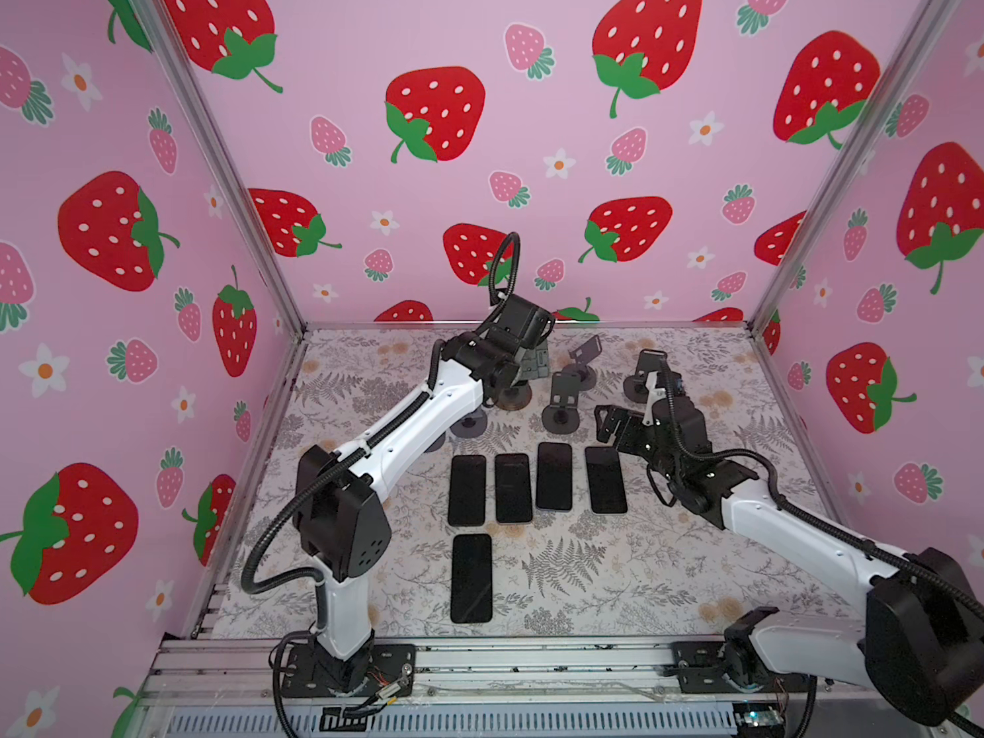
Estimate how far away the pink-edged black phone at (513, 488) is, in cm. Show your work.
Opposite edges: (513, 453), (513, 522)
Real size ≈ 13.8 cm
Size in pixels = 522 - 453 = 69 px
Focal length ≈ 480 px
Distance from the camera = focal length * real size / size in pixels = 480 * 13.8 / 69 = 96.0 cm
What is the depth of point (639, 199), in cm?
100.9
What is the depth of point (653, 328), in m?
1.229
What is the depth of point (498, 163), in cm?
95.3
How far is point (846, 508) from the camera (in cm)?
95.9
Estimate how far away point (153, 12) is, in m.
0.729
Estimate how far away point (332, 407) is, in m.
1.081
